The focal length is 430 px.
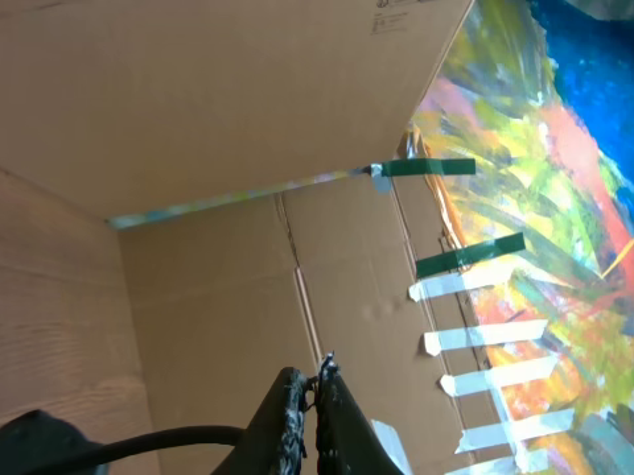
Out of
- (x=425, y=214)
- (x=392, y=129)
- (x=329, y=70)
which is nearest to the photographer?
(x=329, y=70)

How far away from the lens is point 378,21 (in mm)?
584

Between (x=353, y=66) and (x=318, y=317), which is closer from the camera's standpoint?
(x=353, y=66)

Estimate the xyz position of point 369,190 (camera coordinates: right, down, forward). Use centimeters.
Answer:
(14.2, -12.8, 117.4)

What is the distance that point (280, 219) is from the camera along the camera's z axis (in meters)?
1.15

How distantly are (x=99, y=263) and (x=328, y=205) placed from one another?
57.6cm

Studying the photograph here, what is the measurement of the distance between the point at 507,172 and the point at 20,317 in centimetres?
117.1

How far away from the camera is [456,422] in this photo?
3.507 feet

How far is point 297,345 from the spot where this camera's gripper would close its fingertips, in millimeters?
1024

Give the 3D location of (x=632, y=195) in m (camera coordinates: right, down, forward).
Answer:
(0.886, -0.117, 1.198)

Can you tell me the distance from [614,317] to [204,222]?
111.9 cm

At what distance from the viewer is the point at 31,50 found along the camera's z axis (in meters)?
0.47

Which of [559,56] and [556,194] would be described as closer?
[556,194]

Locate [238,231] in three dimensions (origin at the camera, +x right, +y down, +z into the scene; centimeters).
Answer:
(-20.7, -1.6, 113.5)

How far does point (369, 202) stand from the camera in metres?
1.17

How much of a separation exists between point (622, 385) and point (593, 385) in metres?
0.08

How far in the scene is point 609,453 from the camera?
3.504ft

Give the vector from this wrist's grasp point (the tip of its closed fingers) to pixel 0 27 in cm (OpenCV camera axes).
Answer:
(-32.2, -24.9, 33.8)

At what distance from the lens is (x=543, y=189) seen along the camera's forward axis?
47.05 inches

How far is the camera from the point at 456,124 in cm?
122.1

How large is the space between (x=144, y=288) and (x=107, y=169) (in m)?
0.41

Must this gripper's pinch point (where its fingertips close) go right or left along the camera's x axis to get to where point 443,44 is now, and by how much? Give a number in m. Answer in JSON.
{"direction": "right", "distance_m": 0.201}

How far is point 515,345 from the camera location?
1.11 m

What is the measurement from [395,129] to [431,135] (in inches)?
11.81

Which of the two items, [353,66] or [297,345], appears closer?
[353,66]

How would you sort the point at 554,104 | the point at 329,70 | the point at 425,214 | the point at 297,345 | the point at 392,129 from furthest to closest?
the point at 554,104
the point at 425,214
the point at 297,345
the point at 392,129
the point at 329,70

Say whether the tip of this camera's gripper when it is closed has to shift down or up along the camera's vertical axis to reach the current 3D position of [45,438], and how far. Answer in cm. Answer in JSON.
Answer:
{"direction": "down", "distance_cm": 8.4}
